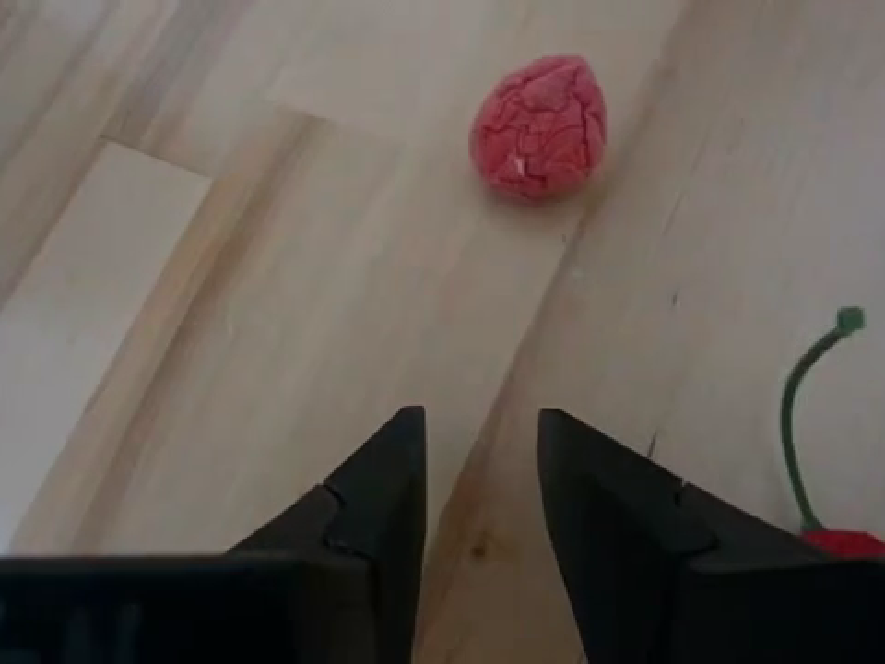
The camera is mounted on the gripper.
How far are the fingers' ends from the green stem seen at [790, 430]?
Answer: Estimated at 5.9 cm.
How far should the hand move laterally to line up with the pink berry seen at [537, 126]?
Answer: My estimate is 1.2 cm right.
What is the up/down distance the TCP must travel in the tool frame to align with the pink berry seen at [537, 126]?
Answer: Estimate: 5.4 cm up.
